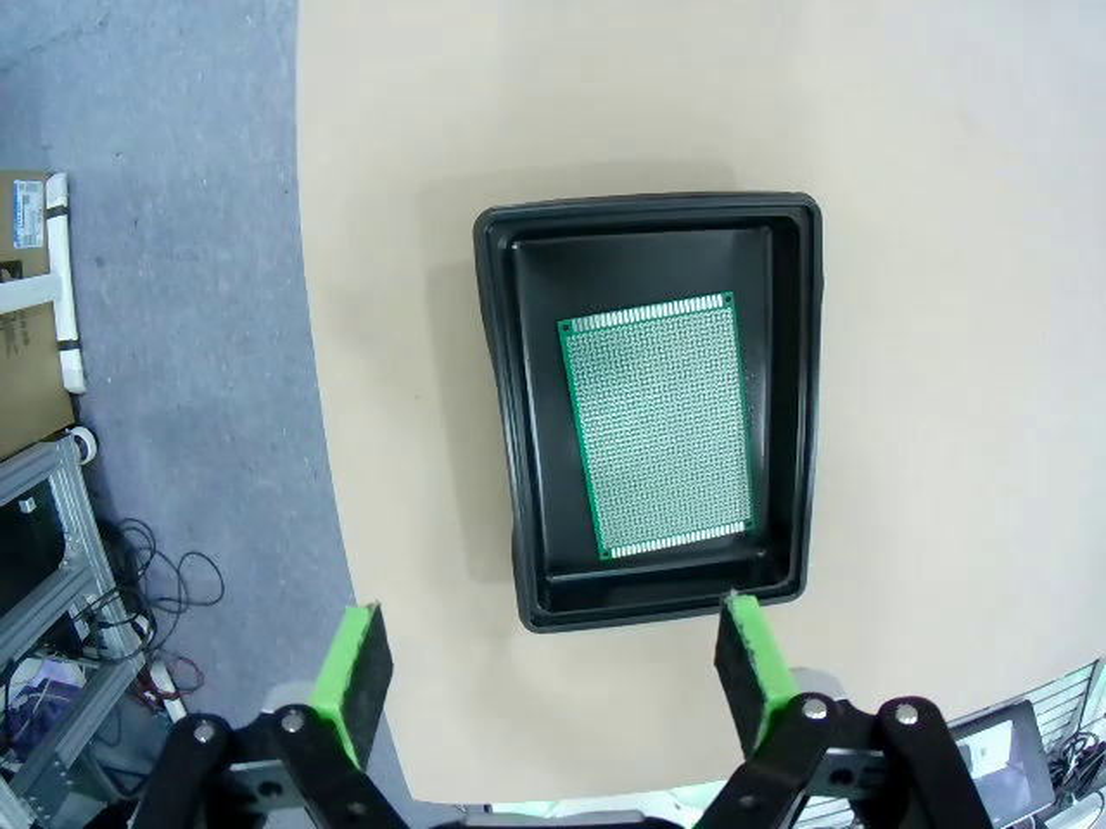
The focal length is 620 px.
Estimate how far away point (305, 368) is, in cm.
114.4
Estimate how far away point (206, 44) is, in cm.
92.8
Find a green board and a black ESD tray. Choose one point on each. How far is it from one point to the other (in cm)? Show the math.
Green board: pixel (654, 370), depth ≈ 27.5 cm
Black ESD tray: pixel (555, 259), depth ≈ 25.8 cm
Gap in the image plane ≈ 6.3 cm
Depth gap = 27.5 - 25.8 = 1.7 cm
Distance = sqrt(gap in the image plane^2 + depth gap^2) = sqrt(6.3^2 + 1.7^2) = 6.5 cm
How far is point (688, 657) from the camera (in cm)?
32.8
